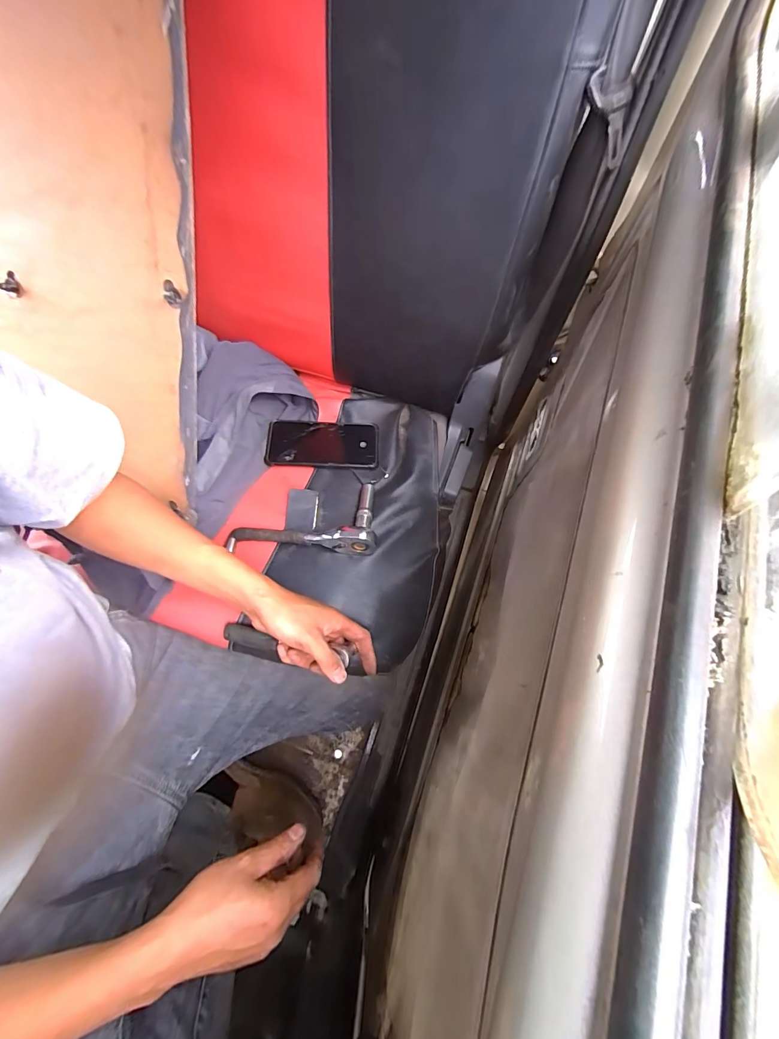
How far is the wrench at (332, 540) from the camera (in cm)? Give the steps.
Edges: (229, 533), (374, 533)
Real size across the line of sight ≈ 19.4 cm
Size in the image = 374 - 229 = 145 px
Focal length ≈ 400 px
Depth = focal length * real size / size in the image = 400 * 19.4 / 145 = 53.5 cm
